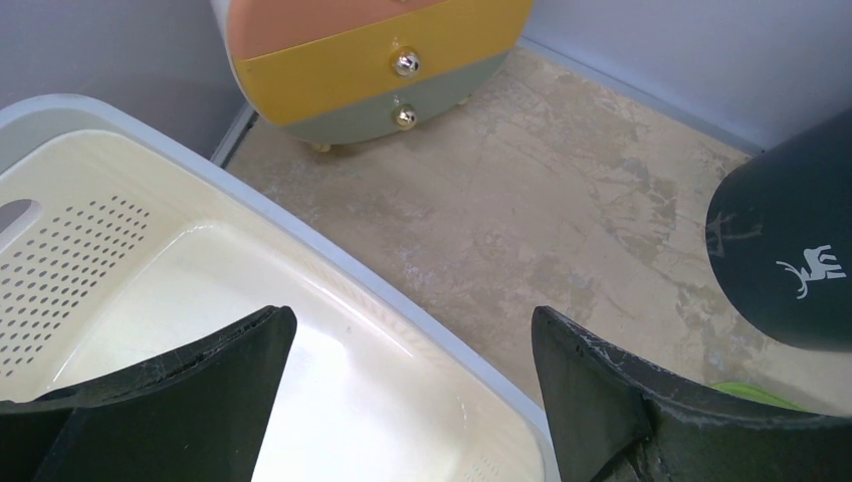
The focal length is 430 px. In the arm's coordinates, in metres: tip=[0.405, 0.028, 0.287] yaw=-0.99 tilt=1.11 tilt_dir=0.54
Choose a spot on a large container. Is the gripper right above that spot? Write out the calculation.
Large container: at (146, 245)
Spot straight below the gripper: (395, 345)
Gap right in the picture ≈ -0.215 m
Gap up in the picture ≈ 0.077 m
Picture right, in the arm's axes = (cos(yaw), sin(yaw)) = (cos(-0.99), sin(-0.99)) = (0.549, -0.836)
Picture up, in the arm's axes = (-sin(yaw), cos(yaw)) = (0.836, 0.549)
Move = gap right × picture right + gap up × picture up = -0.215 × (0.549, -0.836) + 0.077 × (0.836, 0.549) = (-0.054, 0.222) m
Target = tip + move = (0.405, 0.028) + (-0.054, 0.222) = (0.351, 0.250) m
Distance to move = √((-0.054)² + 0.222²) = 0.228 m
Lined up (within 0.02 m)? 0.228 ≥ 0.02, so no
